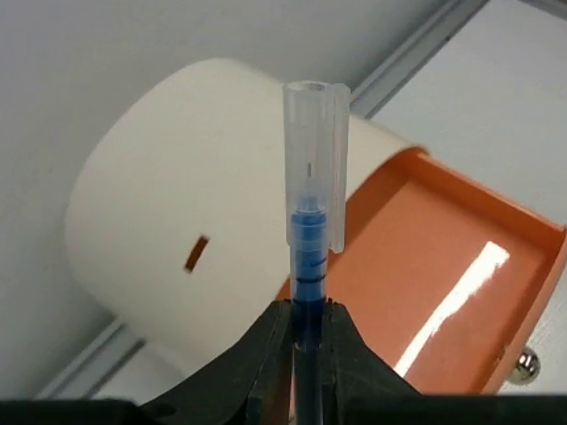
For this image, is the camera closer to point (492, 174) or not, when compared with point (128, 287)? Return a boolean.
Answer: False
Could you estimate how far point (241, 201) is from the camera? I need it in cm.
Answer: ~29.6 cm.
camera to point (351, 148) distance pls
I need it in cm.
Answer: ~30.7 cm.
I need the depth offset of point (554, 243) relative to point (310, 230), please. I need it in cm.
Answer: ~18.7 cm.
Where along the depth axis is point (166, 196), counting from the camera? I need it in cm.
Answer: ~31.3 cm.
